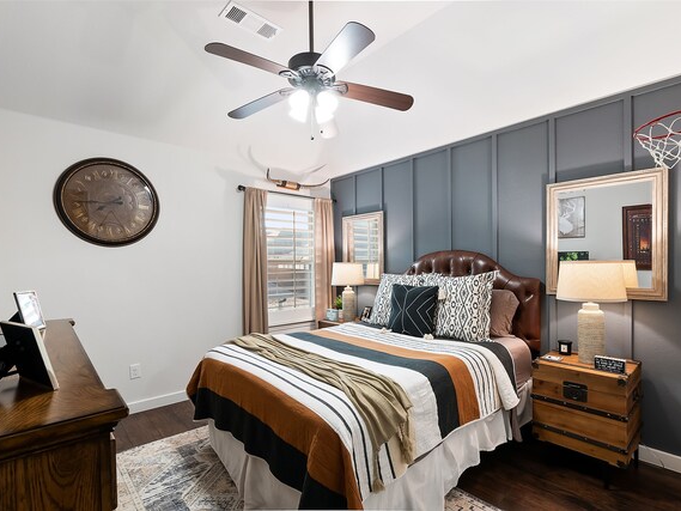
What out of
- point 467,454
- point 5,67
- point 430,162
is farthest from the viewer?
point 430,162

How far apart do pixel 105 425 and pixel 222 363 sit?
1.49 metres

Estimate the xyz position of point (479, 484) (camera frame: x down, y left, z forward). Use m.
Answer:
(1.49, -0.91, 2.22)

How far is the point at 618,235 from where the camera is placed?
2577mm

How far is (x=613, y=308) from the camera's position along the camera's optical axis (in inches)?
103

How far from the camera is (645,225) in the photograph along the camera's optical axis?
2.45 m

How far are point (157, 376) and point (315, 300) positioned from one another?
81.8 inches

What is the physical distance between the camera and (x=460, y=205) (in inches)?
141

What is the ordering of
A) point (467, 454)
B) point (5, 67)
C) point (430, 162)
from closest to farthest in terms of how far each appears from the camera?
point (467, 454), point (5, 67), point (430, 162)

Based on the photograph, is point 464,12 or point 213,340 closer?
point 464,12

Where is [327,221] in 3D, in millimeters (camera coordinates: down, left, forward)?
(-482, 184, 4935)

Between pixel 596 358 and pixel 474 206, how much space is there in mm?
1734

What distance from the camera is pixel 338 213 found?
16.6 feet

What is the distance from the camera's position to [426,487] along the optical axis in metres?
1.83

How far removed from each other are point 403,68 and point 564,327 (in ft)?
8.58

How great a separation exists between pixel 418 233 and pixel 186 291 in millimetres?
2682

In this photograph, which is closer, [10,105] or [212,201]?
[10,105]

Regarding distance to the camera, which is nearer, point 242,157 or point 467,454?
point 467,454

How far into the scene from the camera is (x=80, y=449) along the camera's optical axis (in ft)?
2.82

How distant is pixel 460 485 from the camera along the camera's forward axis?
2.22 meters

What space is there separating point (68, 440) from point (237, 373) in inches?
51.9

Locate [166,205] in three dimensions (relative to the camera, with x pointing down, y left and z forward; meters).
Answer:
(-0.53, 1.83, 3.68)

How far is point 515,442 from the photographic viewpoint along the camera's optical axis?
9.01ft
